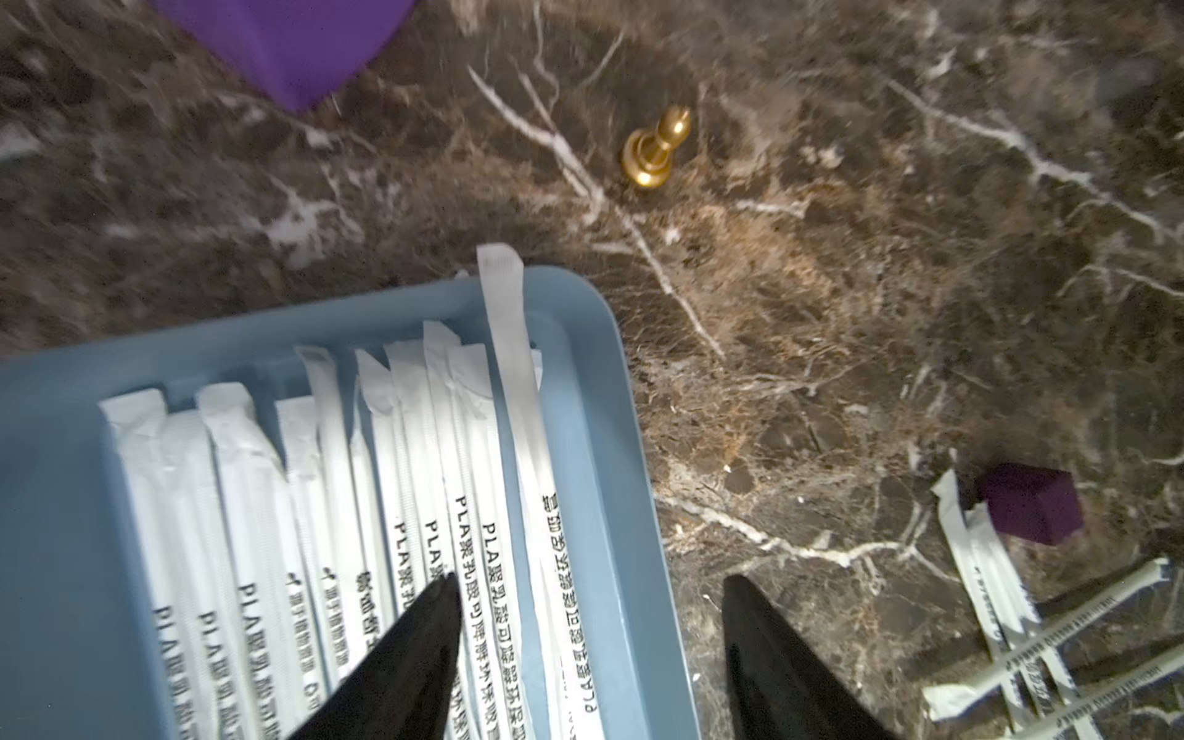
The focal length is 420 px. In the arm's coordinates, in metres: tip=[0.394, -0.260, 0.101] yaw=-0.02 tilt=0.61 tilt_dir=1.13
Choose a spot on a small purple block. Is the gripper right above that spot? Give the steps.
Small purple block: at (1033, 504)
Where the gripper would land: (530, 506)
Offset right in the picture ≈ 0.268 m
Offset up in the picture ≈ -0.013 m
Picture right, in the arm's axes = (cos(yaw), sin(yaw)) = (cos(-0.02), sin(-0.02)) = (1.000, -0.020)
Picture up, in the arm's axes = (-sin(yaw), cos(yaw)) = (0.020, 1.000)
Move = offset right × picture right + offset up × picture up = 0.268 × (1.000, -0.020) + (-0.013) × (0.020, 1.000) = (0.268, -0.018) m
Target = tip + move = (0.394, -0.260) + (0.268, -0.018) = (0.662, -0.278) m
Distance to move = √(0.268² + (-0.018)²) = 0.269 m
Lined up (within 0.02 m)? 0.269 ≥ 0.02, so no
